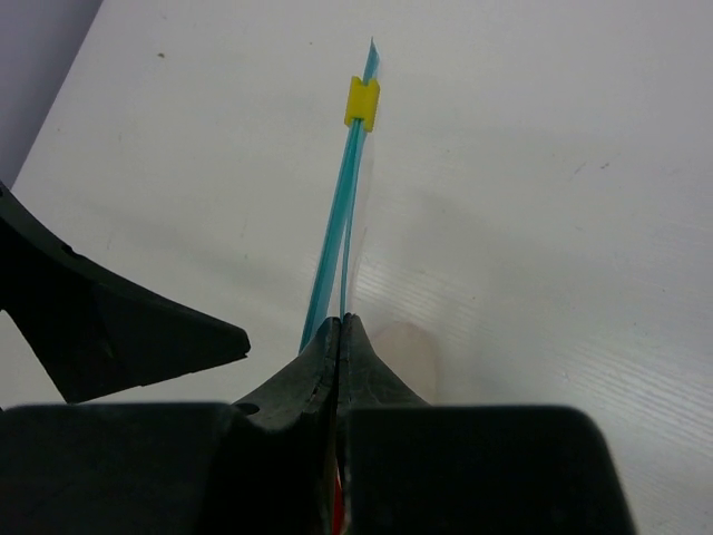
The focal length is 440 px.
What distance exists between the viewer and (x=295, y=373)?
0.095 meters

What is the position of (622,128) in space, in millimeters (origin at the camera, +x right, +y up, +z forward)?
(190, 102, 314)

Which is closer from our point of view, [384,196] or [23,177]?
[384,196]

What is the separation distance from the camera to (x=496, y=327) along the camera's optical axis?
31.5 centimetres

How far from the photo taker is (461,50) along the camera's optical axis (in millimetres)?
373

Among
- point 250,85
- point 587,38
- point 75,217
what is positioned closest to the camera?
point 587,38

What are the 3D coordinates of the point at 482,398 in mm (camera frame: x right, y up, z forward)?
(87, -89, 307)

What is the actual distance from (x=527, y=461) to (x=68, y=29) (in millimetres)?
745

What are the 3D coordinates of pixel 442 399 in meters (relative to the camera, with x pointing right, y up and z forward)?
(0.061, -0.093, 0.316)

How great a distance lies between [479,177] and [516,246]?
63 millimetres

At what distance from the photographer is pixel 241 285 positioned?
400mm

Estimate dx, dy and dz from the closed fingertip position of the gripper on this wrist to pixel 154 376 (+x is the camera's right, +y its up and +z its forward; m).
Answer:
(-0.081, -0.025, 0.035)

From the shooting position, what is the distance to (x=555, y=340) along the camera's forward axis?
29.9cm

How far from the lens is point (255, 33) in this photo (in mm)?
464

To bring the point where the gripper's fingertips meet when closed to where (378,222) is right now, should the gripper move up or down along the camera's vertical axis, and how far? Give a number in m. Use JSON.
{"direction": "up", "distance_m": 0.059}

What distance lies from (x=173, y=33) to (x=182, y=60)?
4.3cm

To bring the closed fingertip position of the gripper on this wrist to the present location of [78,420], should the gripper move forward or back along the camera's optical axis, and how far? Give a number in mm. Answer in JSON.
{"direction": "back", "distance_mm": 115}

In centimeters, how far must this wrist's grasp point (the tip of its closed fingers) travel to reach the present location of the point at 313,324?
22.1

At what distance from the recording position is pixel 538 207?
1.058ft

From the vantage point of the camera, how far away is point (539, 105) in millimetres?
339

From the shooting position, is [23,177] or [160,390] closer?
[160,390]

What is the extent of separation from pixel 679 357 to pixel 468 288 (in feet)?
0.451

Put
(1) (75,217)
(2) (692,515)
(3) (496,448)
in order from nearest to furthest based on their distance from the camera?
(3) (496,448) < (2) (692,515) < (1) (75,217)

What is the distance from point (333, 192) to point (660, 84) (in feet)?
0.845

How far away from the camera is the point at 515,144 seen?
33.9 centimetres

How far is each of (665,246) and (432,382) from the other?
18.1 cm
